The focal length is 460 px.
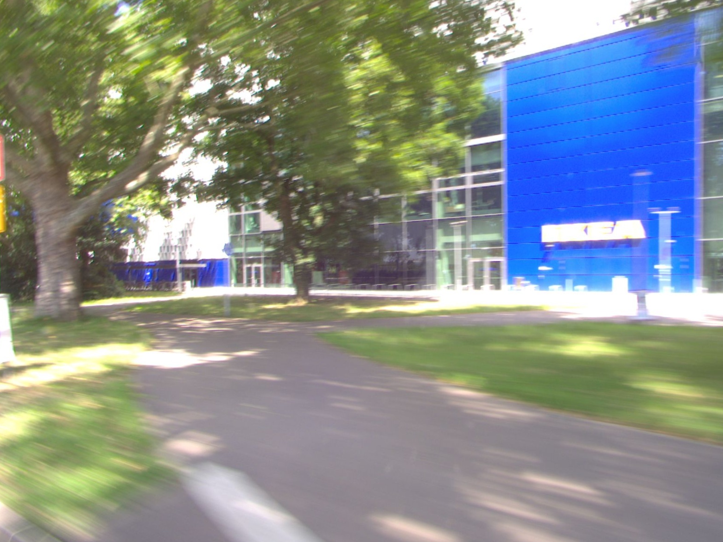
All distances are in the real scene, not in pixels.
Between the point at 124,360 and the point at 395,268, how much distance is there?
1116 inches

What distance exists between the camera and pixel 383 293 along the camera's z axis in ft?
108

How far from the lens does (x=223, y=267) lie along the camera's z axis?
4832cm

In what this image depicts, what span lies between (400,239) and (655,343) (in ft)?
89.3

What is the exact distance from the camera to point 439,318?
1763 centimetres

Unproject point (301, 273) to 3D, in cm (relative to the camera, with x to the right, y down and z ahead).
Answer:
(-350, 12, 2704)

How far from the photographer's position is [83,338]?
11.7 m

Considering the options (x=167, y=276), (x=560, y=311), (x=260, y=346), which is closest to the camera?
(x=260, y=346)

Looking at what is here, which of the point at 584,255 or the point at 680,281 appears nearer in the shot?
the point at 680,281

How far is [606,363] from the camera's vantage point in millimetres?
6390

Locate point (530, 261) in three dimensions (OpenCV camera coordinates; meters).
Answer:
(11.22, -0.62, 29.55)

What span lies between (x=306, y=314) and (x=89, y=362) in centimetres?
1164

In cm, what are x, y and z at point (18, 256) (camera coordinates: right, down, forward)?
(-2572, -100, 3605)

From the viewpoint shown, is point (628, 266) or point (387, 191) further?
point (628, 266)

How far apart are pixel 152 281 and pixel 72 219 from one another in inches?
1448

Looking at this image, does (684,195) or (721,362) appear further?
(684,195)

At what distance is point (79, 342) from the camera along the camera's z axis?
36.7ft

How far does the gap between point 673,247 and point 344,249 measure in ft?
61.5

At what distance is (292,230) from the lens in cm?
2729

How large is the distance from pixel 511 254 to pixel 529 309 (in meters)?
11.7

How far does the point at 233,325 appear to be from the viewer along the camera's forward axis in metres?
16.1

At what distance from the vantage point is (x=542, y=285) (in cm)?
2907

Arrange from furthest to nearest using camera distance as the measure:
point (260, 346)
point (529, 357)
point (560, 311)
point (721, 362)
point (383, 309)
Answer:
point (383, 309)
point (560, 311)
point (260, 346)
point (529, 357)
point (721, 362)
